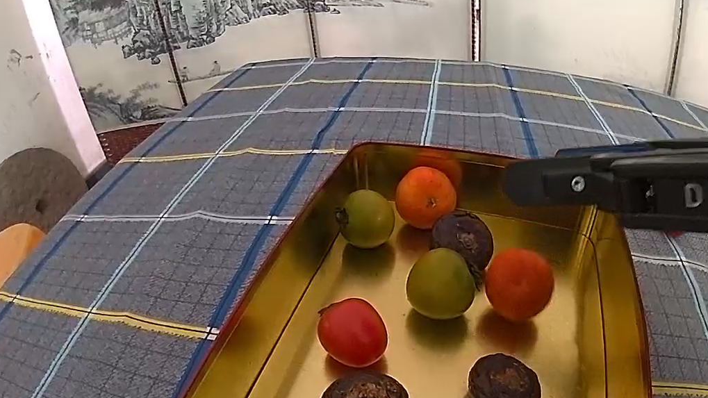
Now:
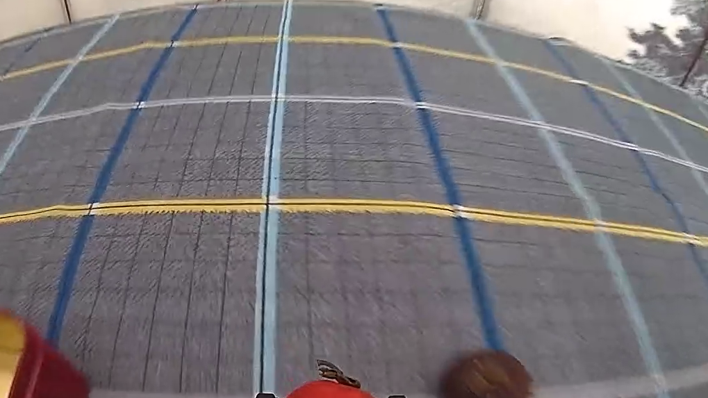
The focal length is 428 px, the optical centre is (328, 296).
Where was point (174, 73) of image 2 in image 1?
[533, 108]
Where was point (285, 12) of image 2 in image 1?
[573, 83]
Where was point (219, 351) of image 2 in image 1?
[654, 237]
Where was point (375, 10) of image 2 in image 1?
[626, 90]
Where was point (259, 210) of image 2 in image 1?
hidden
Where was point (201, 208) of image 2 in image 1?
hidden
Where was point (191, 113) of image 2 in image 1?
[566, 132]
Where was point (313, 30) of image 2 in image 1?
[600, 98]
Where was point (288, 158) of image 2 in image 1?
hidden
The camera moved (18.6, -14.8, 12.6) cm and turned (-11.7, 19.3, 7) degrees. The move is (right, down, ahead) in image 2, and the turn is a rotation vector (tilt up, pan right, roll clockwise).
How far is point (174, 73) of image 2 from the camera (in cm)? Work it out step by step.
Same point in image 1: (533, 108)
Lens distortion: too large to triangulate
Depth ≈ 29.3 cm
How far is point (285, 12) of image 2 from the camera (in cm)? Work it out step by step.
Same point in image 1: (573, 83)
Lens distortion: too large to triangulate
Depth ≈ 37.2 cm
